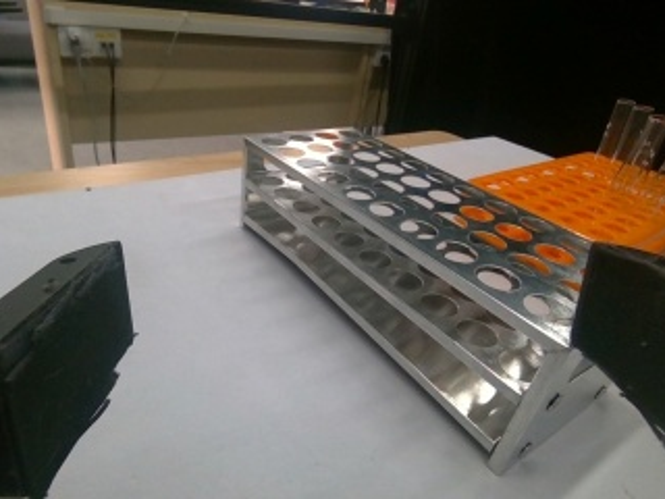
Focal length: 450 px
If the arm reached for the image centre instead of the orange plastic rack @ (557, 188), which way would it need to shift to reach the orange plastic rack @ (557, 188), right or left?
right
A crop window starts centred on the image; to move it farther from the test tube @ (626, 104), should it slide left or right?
left
